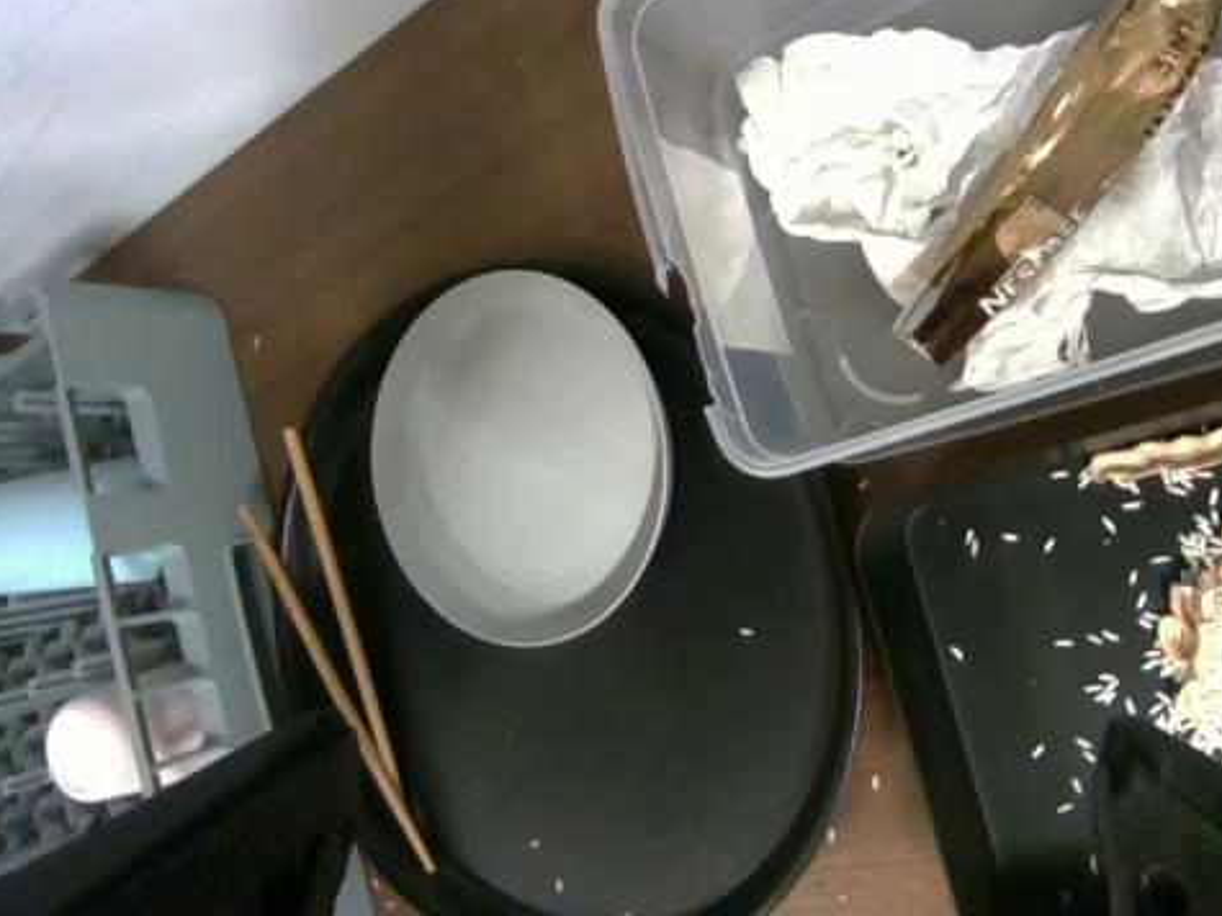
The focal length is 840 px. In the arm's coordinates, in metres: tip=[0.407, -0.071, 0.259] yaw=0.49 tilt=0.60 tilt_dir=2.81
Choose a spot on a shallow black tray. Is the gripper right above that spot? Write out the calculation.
Shallow black tray: pixel (989, 605)
Where the gripper would land: (1002, 538)
Offset right in the image ~ -0.005 m
Offset up in the image ~ -0.027 m
Image right, in the arm's axes = (cos(yaw), sin(yaw)) = (cos(0.49), sin(0.49)) = (0.882, 0.471)
Image up, in the arm's axes = (-sin(yaw), cos(yaw)) = (-0.471, 0.882)
Move = offset right * image right + offset up * image up = -0.005 * (0.882, 0.471) + (-0.027) * (-0.471, 0.882) = (0.008, -0.026) m
Target = tip + move = (0.407, -0.071) + (0.008, -0.026) = (0.415, -0.097) m
Length of the move = sqrt(0.008**2 + (-0.026)**2) = 0.027 m
Lined up (within 0.02 m)? 0.027 >= 0.02, so no
